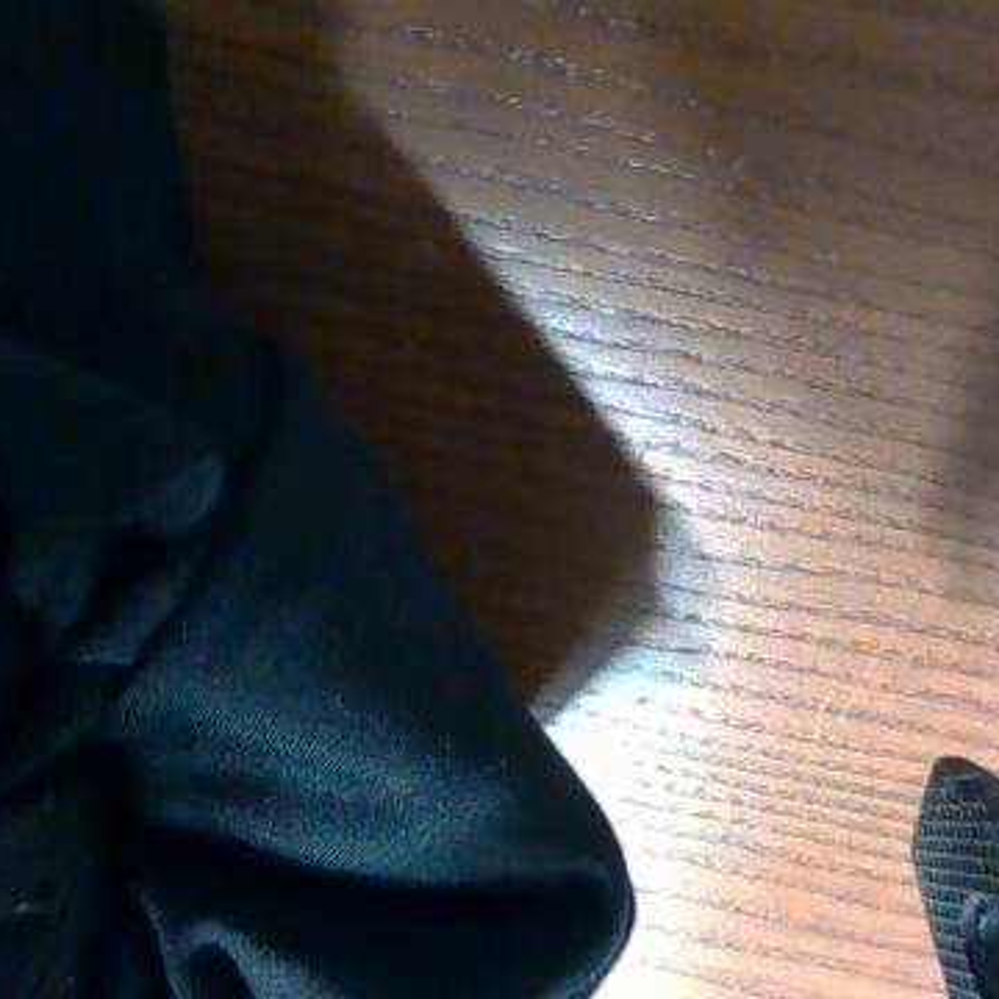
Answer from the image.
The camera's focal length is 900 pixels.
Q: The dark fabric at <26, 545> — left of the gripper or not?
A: yes
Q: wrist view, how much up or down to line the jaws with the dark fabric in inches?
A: up by 1.2 inches
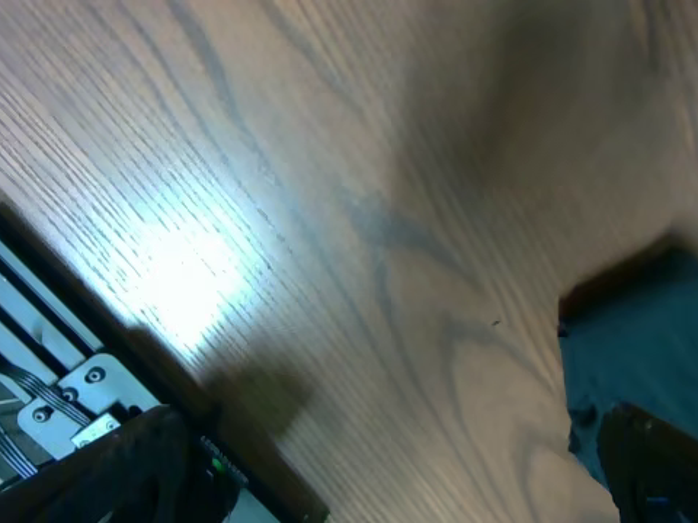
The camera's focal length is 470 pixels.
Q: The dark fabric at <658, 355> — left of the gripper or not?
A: no
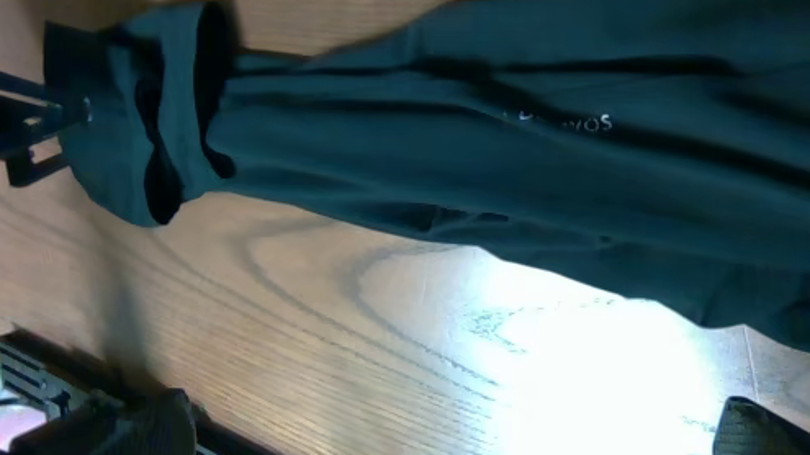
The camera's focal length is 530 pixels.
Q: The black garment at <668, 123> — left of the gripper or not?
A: no
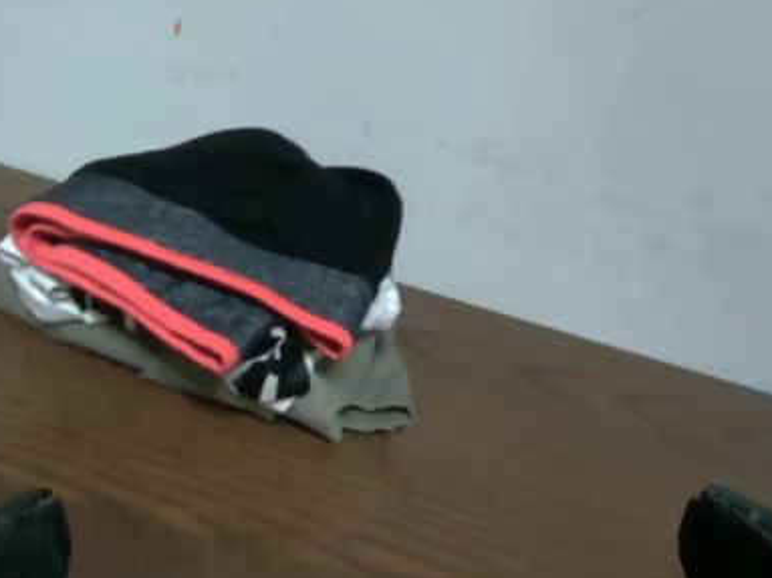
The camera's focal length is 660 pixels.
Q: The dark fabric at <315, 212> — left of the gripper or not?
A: yes
